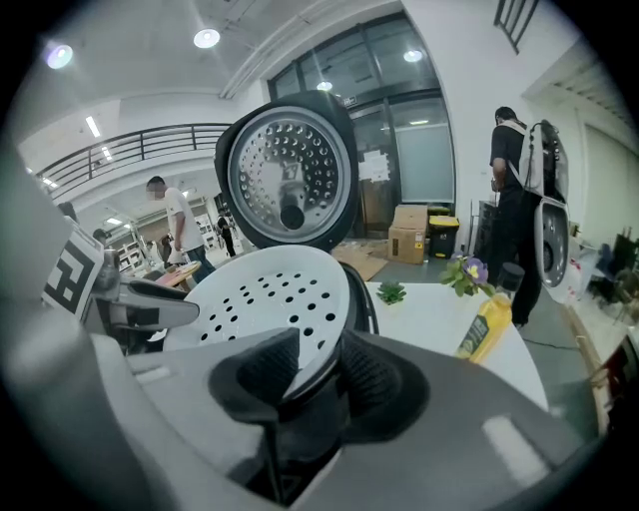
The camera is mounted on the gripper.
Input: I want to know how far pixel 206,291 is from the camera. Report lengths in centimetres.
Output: ~20.2 cm.
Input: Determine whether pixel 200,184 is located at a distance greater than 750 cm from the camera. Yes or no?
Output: No.
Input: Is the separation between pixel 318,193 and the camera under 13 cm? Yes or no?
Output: No.
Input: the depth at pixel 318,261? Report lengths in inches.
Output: ~6.1 in.
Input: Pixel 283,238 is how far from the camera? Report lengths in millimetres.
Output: ~286 mm.
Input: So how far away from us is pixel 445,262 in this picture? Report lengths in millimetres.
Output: ~1703 mm.
